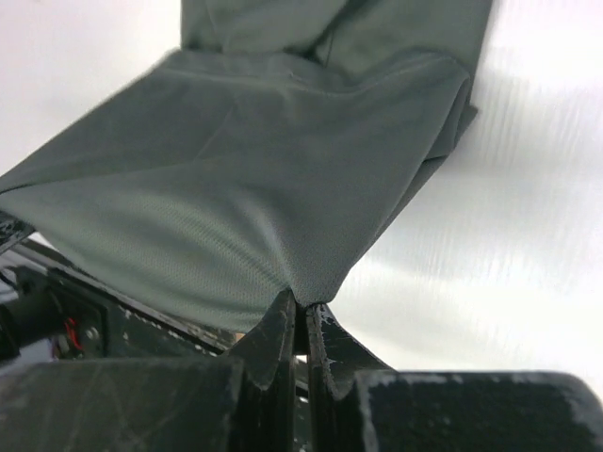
the surface at 370,263–the surface at 163,354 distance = 11.1 in.
the surface at 163,354 compared to the surface at 275,276, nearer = The surface at 275,276.
z offset the surface at 47,77 from the surface at 349,205 = 11.1 in.
true distance the surface at 47,77 to the surface at 174,77 = 10.0 in.
the surface at 326,358 distance from lens = 3.2 in.
the surface at 174,77 range from camera = 11.5 in.
the surface at 370,263 depth value = 11.5 in.
3D dist the surface at 326,358 to the surface at 275,276 = 2.6 in.
